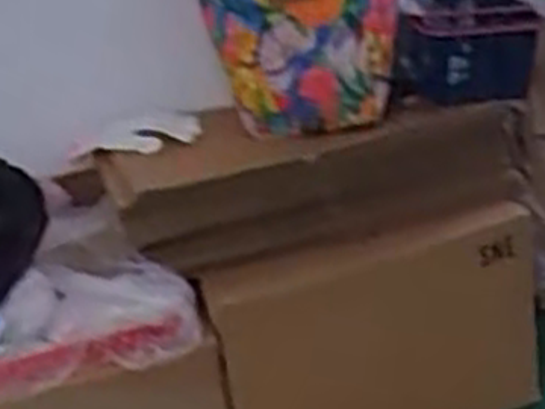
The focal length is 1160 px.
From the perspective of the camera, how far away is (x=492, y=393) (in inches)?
69.51

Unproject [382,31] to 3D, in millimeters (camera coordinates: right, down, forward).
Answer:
(148, -234, 1558)

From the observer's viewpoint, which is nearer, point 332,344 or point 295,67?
point 295,67

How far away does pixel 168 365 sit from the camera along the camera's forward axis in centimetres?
152.6

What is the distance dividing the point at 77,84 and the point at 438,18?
51.7cm

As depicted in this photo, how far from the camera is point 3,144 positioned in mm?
1670

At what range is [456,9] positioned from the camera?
1623 mm

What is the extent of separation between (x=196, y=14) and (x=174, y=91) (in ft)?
0.392

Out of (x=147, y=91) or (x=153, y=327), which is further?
(x=147, y=91)

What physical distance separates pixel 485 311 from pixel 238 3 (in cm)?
58.3

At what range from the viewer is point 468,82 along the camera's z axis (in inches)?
64.35

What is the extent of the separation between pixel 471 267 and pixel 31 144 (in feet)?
2.174

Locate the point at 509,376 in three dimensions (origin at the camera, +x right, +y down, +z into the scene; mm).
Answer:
(363, 264, 1752)

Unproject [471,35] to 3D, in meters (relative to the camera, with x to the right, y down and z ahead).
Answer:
(0.278, -0.235, 1.601)

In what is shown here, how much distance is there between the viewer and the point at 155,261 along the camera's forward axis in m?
1.572

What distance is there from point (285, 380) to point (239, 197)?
310 mm

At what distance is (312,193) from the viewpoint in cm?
165.3

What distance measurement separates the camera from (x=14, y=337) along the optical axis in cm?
154.1

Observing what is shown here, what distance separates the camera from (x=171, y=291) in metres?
1.545

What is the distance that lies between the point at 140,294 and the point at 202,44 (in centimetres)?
35.8
